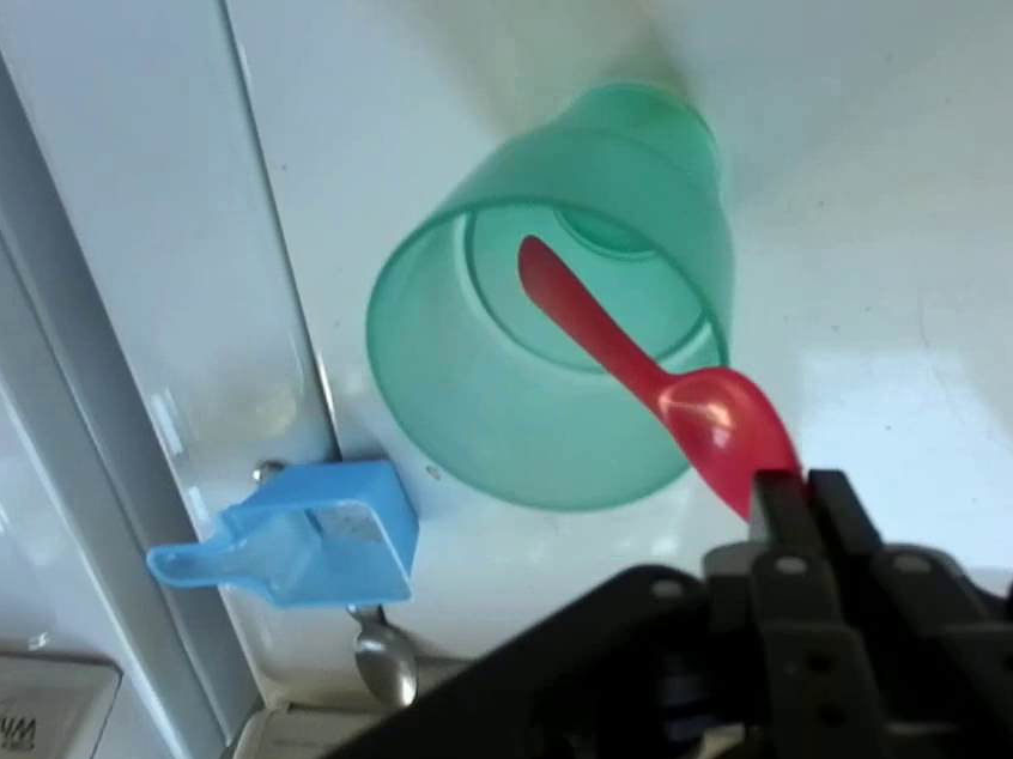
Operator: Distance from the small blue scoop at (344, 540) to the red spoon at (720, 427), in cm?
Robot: About 31.8 centimetres.
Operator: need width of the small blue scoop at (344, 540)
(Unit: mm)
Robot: Probably around 70 millimetres.
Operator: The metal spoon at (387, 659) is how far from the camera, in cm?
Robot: 49.5 centimetres or so.
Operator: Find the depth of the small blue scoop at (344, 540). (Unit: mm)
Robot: About 451 millimetres from the camera.
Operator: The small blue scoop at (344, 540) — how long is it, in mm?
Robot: Around 100 millimetres long.
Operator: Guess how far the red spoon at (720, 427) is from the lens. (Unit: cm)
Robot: Roughly 18.6 centimetres.
